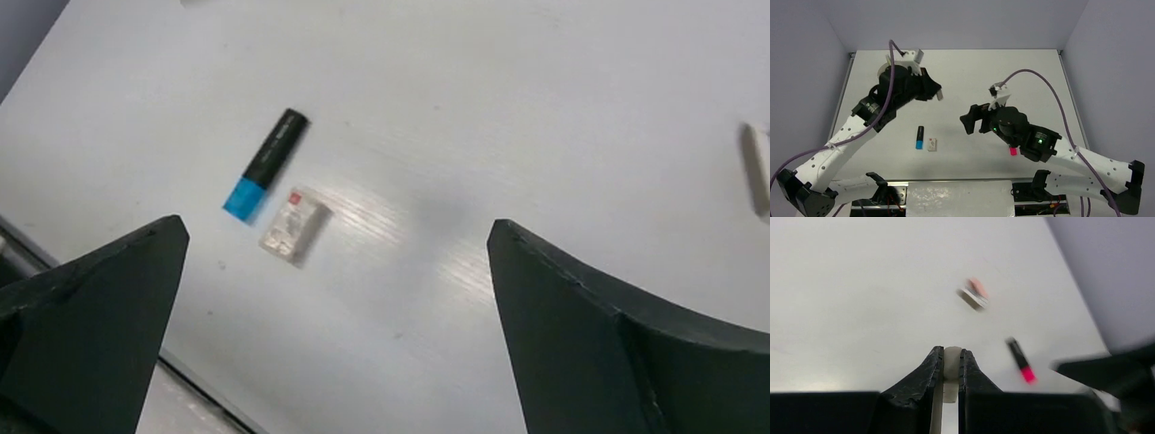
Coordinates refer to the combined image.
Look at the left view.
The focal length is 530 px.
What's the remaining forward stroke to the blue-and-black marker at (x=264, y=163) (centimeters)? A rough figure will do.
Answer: 21 cm
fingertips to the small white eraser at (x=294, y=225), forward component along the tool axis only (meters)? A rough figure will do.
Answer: 0.15 m
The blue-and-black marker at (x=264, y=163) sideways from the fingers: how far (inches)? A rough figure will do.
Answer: 3 in to the left
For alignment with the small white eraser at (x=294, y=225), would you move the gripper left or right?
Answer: left
